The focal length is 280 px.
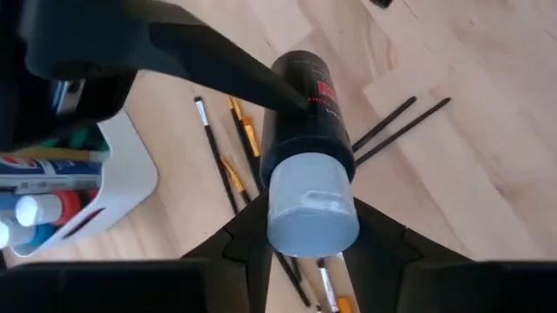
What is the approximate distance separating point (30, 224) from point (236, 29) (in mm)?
275

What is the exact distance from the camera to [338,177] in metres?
0.085

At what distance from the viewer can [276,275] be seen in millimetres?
285

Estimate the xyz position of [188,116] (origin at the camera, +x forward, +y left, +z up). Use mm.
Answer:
(326, 107, 49)

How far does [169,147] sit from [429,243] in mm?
314

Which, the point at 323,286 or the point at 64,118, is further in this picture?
the point at 323,286

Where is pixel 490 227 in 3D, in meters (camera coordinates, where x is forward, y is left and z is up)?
(0.236, -0.177, -0.058)

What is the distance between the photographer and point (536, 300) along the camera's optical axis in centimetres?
3.6

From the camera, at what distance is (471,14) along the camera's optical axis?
0.250 m

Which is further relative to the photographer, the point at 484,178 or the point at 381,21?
the point at 381,21

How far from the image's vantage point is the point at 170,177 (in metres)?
0.327

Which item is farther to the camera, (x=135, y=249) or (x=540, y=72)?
(x=135, y=249)

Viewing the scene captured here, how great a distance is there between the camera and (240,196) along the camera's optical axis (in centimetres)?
30.1

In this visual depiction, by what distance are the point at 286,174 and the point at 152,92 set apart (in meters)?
0.313

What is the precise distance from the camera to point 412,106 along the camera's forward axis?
25.9 centimetres

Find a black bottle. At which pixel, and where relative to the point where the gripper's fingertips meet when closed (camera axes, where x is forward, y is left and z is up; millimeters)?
(304,138), offset (-19, 3, 26)

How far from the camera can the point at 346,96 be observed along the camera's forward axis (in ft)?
0.906
